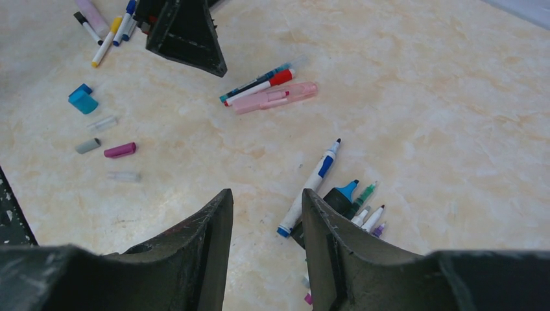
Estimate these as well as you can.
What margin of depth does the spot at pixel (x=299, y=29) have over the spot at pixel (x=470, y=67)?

approximately 6.4 cm

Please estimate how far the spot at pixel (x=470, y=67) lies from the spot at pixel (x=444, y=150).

approximately 14.4 cm

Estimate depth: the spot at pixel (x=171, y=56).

approximately 27.5 cm

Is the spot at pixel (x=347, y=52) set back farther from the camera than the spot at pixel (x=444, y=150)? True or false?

true

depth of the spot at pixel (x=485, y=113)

approximately 35.6 cm

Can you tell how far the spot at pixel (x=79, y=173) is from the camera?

approximately 38.1 cm

